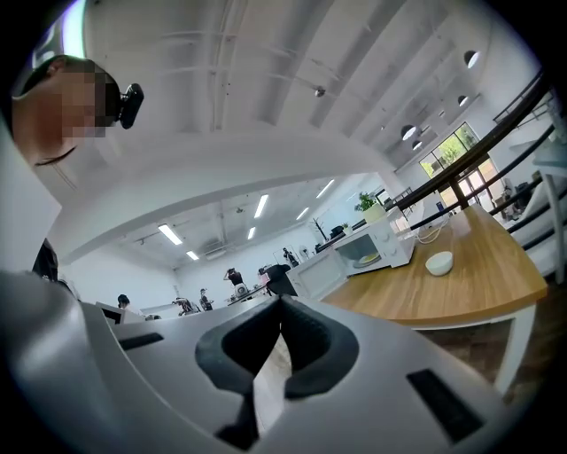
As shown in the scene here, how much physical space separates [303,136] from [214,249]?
5.132 metres

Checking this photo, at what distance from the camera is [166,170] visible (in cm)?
125.9

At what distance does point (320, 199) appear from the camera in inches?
220.14

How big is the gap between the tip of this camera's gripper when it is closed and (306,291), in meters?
0.701

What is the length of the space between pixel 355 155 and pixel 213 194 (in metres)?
3.994

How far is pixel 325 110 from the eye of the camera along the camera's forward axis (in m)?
2.544

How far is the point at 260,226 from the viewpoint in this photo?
5420mm

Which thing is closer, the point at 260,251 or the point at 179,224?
the point at 179,224

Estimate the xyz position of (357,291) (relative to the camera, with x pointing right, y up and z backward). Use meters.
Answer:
(0.367, -0.301, -0.581)

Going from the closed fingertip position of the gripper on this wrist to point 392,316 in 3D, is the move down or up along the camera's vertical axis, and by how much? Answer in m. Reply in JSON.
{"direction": "down", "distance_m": 0.198}

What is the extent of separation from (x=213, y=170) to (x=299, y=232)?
16.037 ft

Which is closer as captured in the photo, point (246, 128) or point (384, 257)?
point (384, 257)

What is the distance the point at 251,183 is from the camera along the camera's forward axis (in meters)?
1.645

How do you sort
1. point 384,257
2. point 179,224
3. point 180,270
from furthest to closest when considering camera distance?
1. point 180,270
2. point 179,224
3. point 384,257

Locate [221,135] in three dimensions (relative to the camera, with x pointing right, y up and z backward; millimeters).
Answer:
(-988, 1535, -1767)

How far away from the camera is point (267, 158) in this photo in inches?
75.23

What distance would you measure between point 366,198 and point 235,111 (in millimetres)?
2506

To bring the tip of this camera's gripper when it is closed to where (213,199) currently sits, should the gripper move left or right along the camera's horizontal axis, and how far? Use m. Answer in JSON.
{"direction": "left", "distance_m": 0.855}

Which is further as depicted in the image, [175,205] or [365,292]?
[175,205]

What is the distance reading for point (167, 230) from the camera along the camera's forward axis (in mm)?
2442

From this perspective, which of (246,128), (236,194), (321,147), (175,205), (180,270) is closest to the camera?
(175,205)

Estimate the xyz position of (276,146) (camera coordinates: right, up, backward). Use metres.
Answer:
(-0.117, 1.477, -2.120)

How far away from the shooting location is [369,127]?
10.649ft

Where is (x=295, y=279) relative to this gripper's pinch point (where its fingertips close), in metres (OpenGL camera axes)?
(0.075, -0.227, -0.627)

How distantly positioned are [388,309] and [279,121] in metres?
3.296

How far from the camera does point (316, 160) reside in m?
2.409

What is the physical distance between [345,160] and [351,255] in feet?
10.056
